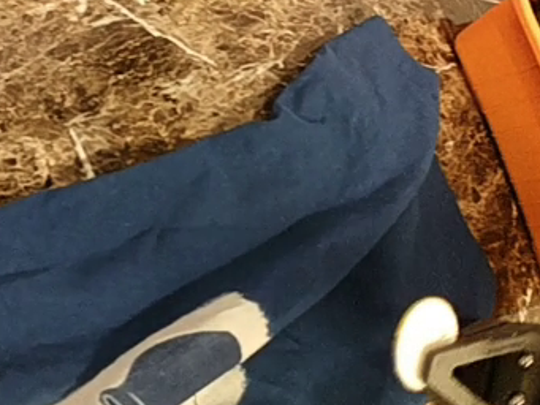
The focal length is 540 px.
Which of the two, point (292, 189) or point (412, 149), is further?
point (412, 149)

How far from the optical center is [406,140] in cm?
38.2

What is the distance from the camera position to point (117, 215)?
0.863 ft

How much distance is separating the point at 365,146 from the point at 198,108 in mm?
118

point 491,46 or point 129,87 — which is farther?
point 491,46

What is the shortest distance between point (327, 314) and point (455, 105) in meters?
0.26

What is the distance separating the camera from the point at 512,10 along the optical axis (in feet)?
1.42

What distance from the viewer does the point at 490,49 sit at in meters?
0.47

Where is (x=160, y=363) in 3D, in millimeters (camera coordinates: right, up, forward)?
(-48, -72, 233)

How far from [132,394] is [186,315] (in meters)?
0.06

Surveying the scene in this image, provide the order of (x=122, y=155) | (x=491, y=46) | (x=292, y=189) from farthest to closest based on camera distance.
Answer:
(x=491, y=46) → (x=292, y=189) → (x=122, y=155)

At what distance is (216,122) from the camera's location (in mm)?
329

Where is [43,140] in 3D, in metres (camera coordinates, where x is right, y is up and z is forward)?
(-0.116, 0.031, 0.262)

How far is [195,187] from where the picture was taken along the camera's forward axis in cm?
29.3

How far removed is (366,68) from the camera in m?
0.39

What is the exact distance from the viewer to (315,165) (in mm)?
341

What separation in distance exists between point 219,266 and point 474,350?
141 millimetres

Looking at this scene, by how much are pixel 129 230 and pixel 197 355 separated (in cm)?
7.1

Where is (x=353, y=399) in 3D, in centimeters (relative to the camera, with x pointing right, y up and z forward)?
(5.6, -13.0, 34.2)

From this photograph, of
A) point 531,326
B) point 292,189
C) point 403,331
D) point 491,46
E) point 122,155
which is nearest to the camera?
point 403,331

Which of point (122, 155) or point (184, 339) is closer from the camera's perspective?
point (184, 339)

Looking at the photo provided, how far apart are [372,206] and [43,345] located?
0.725 feet

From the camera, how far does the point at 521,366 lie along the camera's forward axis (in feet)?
0.82
